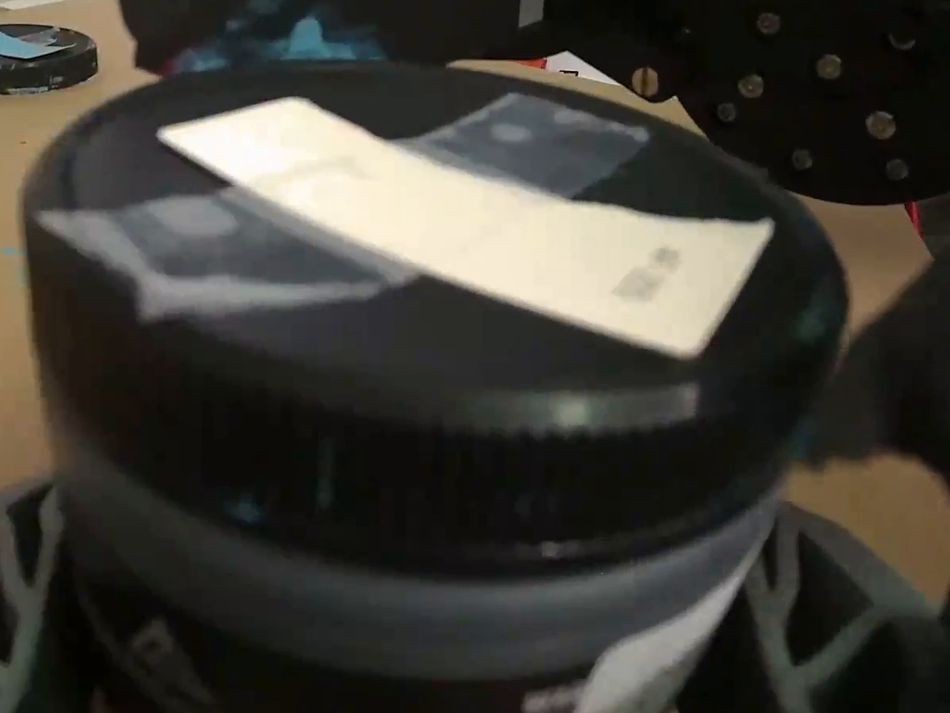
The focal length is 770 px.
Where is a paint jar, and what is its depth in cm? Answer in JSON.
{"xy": [410, 541], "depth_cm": 4.8}
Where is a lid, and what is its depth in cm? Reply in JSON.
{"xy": [396, 416], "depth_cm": 4.5}
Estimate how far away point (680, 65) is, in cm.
15.5
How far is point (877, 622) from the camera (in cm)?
6.7
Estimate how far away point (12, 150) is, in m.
0.251
